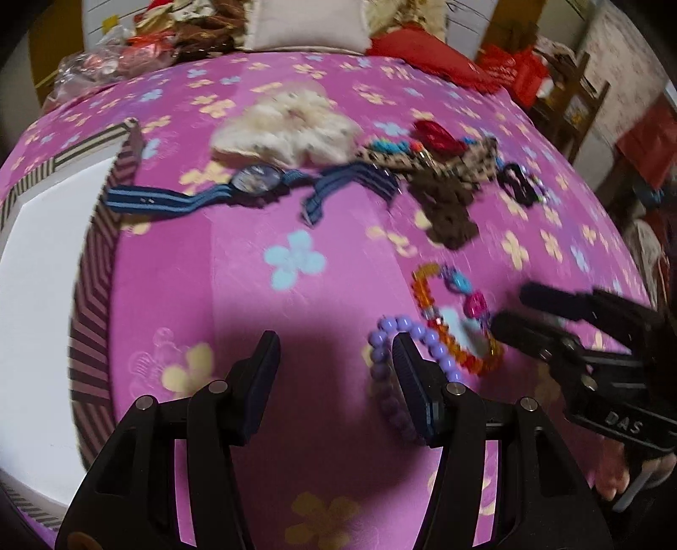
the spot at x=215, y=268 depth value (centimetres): 14
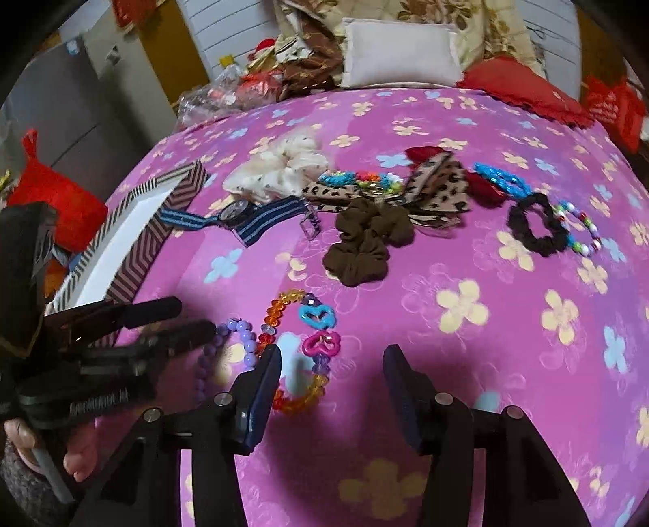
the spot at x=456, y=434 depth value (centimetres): 5
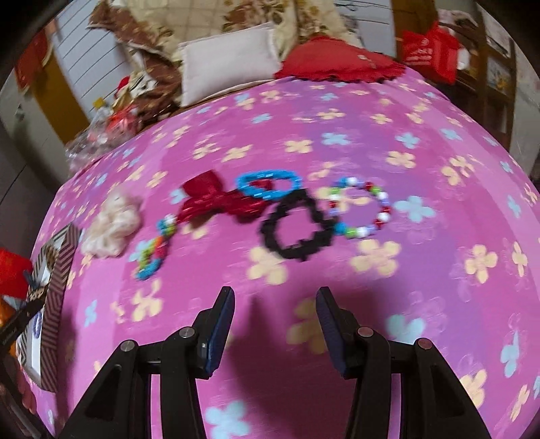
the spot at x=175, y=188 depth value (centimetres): 27
